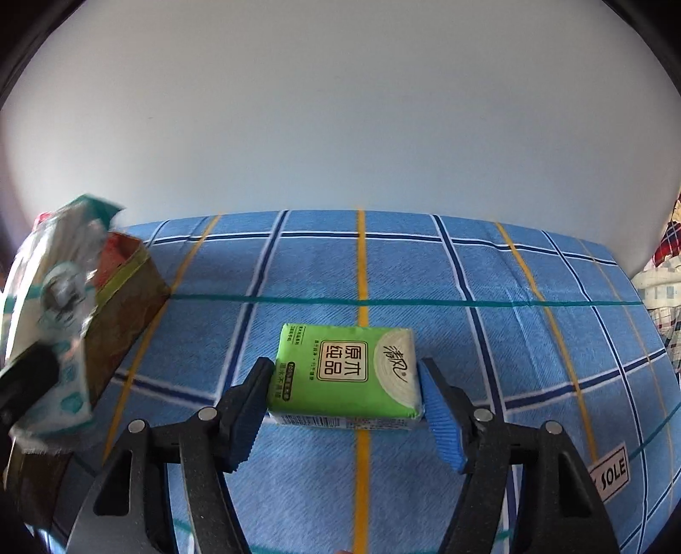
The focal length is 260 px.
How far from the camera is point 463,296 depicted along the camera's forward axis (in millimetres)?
173

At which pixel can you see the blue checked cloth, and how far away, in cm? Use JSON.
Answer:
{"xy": [510, 277], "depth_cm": 18.6}

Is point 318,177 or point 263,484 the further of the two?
point 318,177

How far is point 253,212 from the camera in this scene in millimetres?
244

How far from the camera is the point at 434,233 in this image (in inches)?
9.04

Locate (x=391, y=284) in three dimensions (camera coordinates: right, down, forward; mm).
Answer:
(34, -5, 182)

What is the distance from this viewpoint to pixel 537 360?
0.13 m

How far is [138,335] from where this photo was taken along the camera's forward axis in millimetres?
142

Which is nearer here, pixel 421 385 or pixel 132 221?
pixel 421 385

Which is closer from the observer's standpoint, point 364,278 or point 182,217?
point 364,278

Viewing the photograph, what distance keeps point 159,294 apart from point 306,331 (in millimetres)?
133

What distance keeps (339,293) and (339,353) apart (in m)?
0.08

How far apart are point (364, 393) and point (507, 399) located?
8.9 centimetres

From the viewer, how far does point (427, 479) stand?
92mm

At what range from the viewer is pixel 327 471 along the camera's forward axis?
0.10 meters

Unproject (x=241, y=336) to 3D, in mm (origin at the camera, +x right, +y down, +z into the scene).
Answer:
(-62, 27, 151)

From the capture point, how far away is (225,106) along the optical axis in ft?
0.53

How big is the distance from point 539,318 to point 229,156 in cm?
28.5
